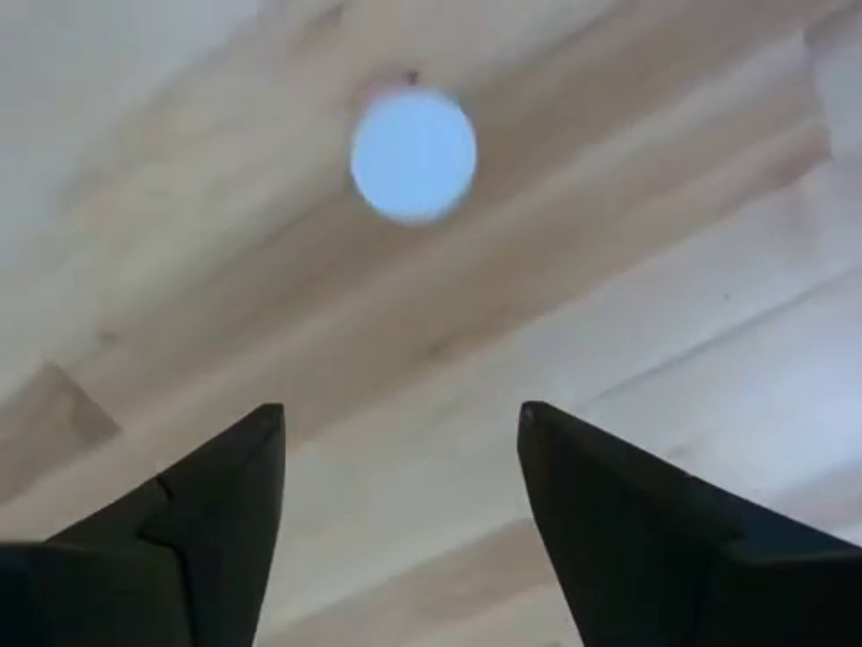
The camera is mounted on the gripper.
1. Looking at this frame, how far are the fingertips from the white bottle cap at 412,146? Write numbers in words.
six centimetres
